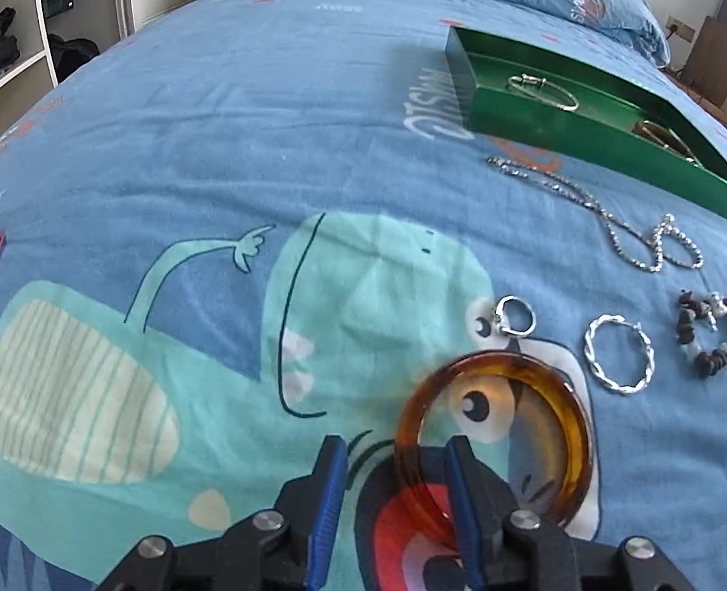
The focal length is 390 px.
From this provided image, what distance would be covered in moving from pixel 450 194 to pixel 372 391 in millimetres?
116

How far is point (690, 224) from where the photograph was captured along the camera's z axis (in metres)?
0.212

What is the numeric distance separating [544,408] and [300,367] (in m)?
0.095

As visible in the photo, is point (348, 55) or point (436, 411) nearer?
point (436, 411)

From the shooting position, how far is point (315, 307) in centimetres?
15.7

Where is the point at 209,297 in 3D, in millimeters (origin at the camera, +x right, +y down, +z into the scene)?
(-65, -1, 158)

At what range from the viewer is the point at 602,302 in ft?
0.545

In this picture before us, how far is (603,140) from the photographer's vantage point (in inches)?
8.82

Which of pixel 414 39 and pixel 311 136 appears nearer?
pixel 311 136

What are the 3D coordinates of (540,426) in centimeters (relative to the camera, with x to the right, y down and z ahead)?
(6.7, 4.8, 13.2)

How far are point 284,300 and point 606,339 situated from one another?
5.65 inches

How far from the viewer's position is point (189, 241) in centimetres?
17.6

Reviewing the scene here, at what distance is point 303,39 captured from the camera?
1.230ft

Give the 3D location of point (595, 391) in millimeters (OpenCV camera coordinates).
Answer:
(97, 38, 141)

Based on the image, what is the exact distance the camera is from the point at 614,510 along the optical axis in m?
0.111

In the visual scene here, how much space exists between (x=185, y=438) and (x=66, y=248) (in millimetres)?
144

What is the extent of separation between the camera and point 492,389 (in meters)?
0.140

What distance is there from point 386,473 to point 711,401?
0.552ft

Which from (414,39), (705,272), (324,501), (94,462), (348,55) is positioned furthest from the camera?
(414,39)

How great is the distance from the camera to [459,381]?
14.1cm

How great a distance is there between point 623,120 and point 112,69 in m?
0.627

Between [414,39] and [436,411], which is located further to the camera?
[414,39]

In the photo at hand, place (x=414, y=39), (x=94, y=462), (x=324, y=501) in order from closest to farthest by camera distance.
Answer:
1. (x=324, y=501)
2. (x=94, y=462)
3. (x=414, y=39)
